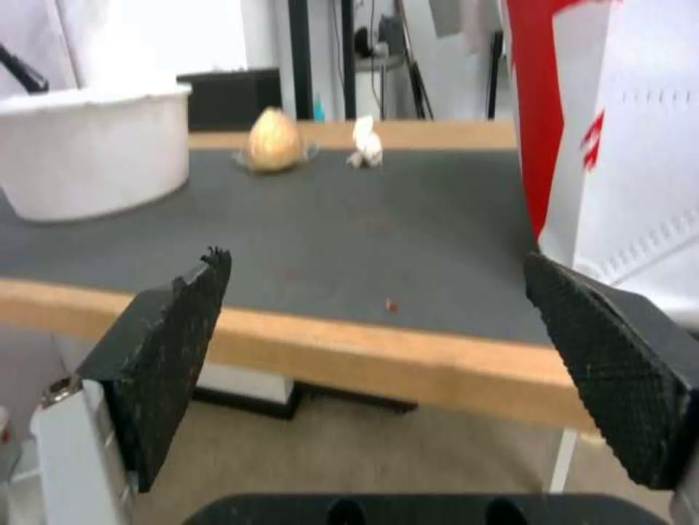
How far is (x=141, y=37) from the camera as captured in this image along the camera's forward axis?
3.061 feet

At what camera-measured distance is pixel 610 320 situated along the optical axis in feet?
0.284

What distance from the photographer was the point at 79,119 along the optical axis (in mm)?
349

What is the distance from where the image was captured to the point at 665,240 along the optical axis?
0.190 m

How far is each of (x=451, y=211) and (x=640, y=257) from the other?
0.620 ft

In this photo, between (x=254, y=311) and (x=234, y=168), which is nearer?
(x=254, y=311)

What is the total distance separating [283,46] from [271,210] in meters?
0.803

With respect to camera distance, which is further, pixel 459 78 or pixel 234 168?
pixel 459 78

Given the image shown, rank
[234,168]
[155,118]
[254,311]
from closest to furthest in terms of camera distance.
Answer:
[254,311] → [155,118] → [234,168]

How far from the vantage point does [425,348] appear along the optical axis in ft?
0.710

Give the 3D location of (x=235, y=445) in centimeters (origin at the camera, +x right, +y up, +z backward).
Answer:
(-37.8, -46.7, -117.5)

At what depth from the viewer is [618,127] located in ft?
0.625

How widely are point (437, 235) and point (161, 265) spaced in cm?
25.5

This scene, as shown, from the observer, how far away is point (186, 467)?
1.133 meters

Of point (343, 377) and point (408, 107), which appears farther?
point (408, 107)

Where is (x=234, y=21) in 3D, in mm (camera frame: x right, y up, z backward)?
(-277, 427, -861)

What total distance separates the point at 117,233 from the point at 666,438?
1.473 feet

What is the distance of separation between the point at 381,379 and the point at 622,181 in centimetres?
15.9

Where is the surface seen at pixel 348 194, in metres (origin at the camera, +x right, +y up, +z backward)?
(-0.002, 0.058, -0.435)

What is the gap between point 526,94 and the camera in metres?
0.248

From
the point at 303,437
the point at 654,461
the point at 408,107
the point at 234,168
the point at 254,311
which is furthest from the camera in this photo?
the point at 408,107

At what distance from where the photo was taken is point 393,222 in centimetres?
36.1

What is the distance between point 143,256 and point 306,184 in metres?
0.202
